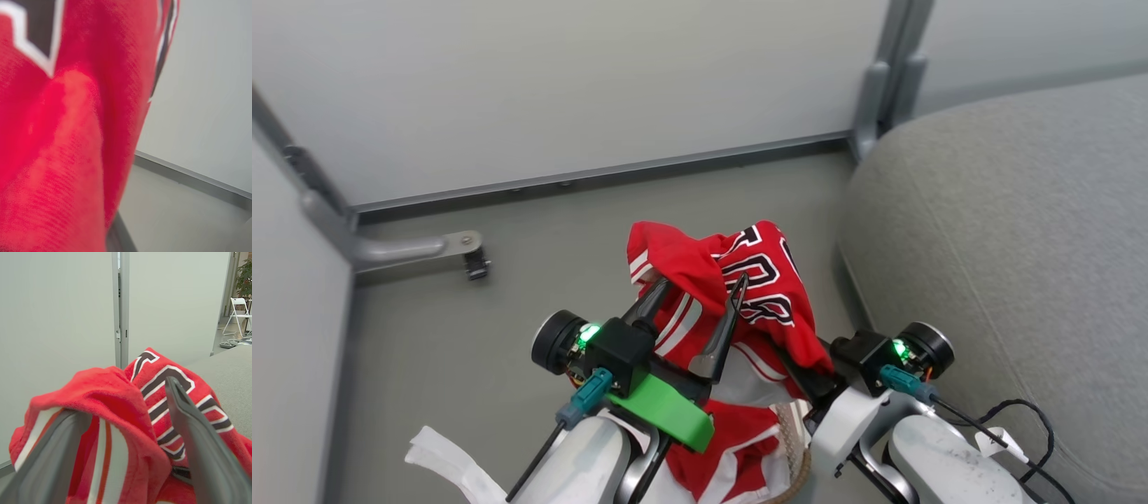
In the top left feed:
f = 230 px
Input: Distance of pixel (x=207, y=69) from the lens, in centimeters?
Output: About 66.7 centimetres
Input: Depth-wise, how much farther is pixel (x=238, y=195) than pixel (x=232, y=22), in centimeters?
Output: About 18.6 centimetres
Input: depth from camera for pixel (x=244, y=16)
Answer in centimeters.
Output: About 60.1 centimetres
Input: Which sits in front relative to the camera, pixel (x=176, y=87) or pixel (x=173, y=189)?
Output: Pixel (x=176, y=87)
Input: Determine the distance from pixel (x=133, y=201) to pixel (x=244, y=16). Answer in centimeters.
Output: About 55.5 centimetres
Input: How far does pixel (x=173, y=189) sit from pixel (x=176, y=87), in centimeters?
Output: About 35.8 centimetres
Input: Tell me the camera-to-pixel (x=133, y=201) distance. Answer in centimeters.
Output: About 76.2 centimetres
